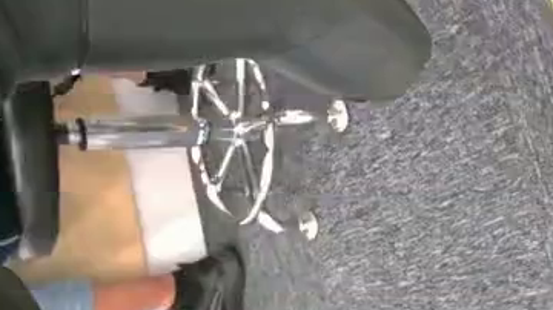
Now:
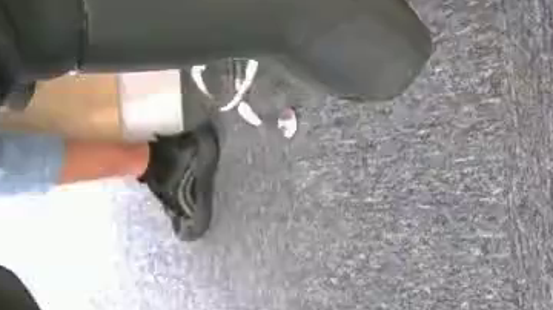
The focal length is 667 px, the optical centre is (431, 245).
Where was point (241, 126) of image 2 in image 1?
[263, 238]
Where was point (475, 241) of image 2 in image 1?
[520, 302]
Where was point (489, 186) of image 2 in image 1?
[524, 242]
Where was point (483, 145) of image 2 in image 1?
[509, 202]
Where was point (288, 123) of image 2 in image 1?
[308, 225]
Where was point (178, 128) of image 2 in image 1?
[200, 254]
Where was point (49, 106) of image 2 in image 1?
[74, 252]
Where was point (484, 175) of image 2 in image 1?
[517, 232]
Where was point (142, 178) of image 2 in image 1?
out of view
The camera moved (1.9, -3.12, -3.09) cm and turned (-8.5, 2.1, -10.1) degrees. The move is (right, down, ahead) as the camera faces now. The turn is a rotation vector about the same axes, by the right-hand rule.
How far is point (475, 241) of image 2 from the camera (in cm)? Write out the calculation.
In image 1: (520, 302)
Lens distortion: small
Corrected for the turn = (520, 302) rotated by (8.5, -2.1, 10.1) degrees = (492, 216)
Disparity in y = 216 - 241 = -25 px
Pixels from centre = 216 - 245 = -29 px
Depth = (focal length * move down - pixels from centre * move ahead) / disparity = (667 * (-3.12) - (-29) * (-3.09)) / (-25) = (-2081.04 - 89.61) / (-25) = -2170.65 / (-25) = 86.8 cm
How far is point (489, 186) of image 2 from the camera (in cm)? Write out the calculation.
In image 1: (524, 242)
Lens distortion: small
Corrected for the turn = (524, 242) rotated by (8.5, -2.1, 10.1) degrees = (508, 157)
Disparity in y = 157 - 186 = -29 px
Pixels from centre = 157 - 245 = -88 px
Depth = (focal length * move down - pixels from centre * move ahead) / disparity = (667 * (-3.12) - (-88) * (-3.09)) / (-29) = (-2081.04 - 271.92) / (-29) = -2352.96 / (-29) = 81.1 cm
